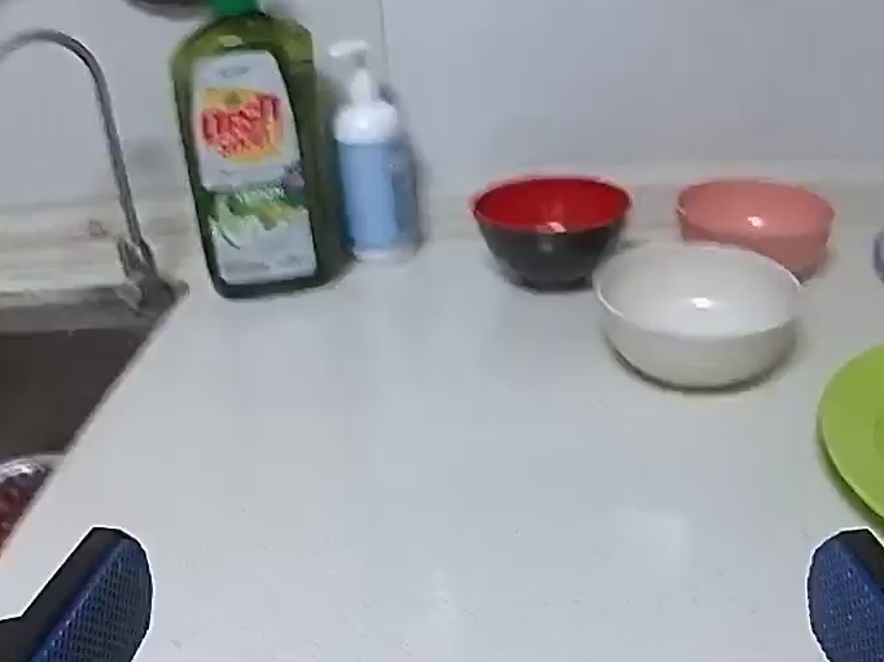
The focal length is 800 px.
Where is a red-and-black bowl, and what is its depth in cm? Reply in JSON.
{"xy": [542, 242], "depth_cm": 52.4}
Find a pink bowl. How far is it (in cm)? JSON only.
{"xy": [722, 207], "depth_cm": 61.2}
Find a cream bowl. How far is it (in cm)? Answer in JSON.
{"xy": [716, 289], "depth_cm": 49.8}
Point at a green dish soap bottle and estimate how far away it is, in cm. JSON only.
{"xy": [246, 96], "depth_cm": 52.1}
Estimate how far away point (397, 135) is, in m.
0.595
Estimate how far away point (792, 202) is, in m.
0.595
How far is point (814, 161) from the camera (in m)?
0.648
